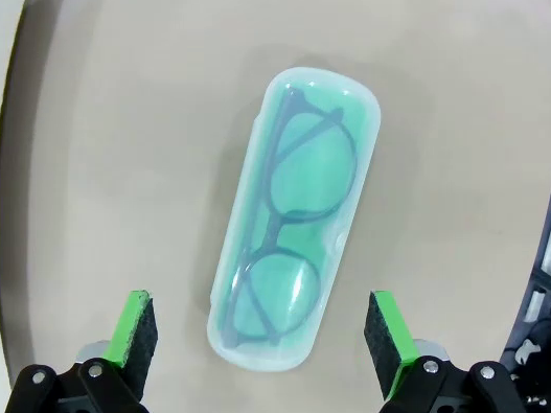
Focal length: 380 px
Q1. Compare the depth of pixel (545, 284) and pixel (474, 49); which is closer to the camera?
A1. pixel (474, 49)

Q2. Is pixel (37, 351) in excess of 110 millimetres from the lens? Answer yes or no.
A2. yes

Q3. For the log: distance between pixel (348, 225) and pixel (86, 316)? Roughly is fine. Don't use digits.
A3. one hundred seventy-six millimetres

Q4. Compute the depth of pixel (86, 316) in camera coordinates. Roughly is fine. Don't use digits.
A4. two hundred twenty millimetres

Q5. Checking: how far is pixel (176, 282) from my camera right now? Roughly is fine. Don't use digits.
A5. two hundred seventeen millimetres

Q6. What's the depth of pixel (348, 225) in this frame? Roughly is fine. Don't use digits.
A6. one hundred ninety-eight millimetres

Q7. Depth reading at pixel (517, 245)? Roughly is fine. Don't use digits.
A7. two hundred eighteen millimetres

